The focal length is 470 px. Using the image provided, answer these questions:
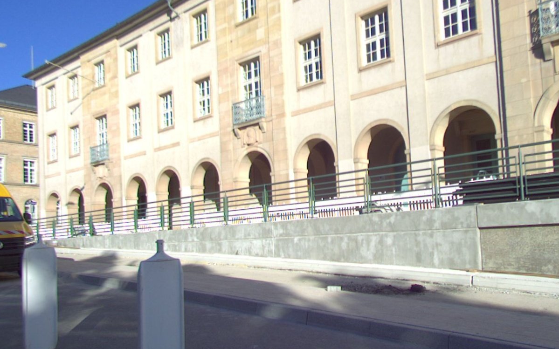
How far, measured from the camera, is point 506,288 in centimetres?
908

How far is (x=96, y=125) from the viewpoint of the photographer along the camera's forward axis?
108 feet

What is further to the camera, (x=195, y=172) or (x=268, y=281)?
(x=195, y=172)

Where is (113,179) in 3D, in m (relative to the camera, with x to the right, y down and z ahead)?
(-10.72, 0.36, 31.01)

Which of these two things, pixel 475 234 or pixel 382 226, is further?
pixel 382 226

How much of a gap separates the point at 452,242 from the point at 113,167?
83.2 ft

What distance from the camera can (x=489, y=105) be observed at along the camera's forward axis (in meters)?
15.1

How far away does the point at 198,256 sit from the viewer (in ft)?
53.5

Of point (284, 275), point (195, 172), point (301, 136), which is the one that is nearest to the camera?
point (284, 275)

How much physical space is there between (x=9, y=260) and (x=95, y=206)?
22.3 m

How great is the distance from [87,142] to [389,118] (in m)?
23.3

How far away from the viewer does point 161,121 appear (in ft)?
93.1

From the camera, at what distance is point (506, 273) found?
9.56m

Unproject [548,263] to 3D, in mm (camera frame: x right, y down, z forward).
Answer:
(5583, 1782, 9190)

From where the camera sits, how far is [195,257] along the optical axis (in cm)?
1639

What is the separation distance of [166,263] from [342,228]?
7546 mm

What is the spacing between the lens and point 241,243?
618 inches

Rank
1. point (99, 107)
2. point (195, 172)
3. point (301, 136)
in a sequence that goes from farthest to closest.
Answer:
1. point (99, 107)
2. point (195, 172)
3. point (301, 136)

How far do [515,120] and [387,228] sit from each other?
6.11 m

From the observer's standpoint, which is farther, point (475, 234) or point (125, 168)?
point (125, 168)

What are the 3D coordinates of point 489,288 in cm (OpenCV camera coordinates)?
(436, 229, 923)

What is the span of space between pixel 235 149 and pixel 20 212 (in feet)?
39.2

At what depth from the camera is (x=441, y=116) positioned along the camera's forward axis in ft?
53.6
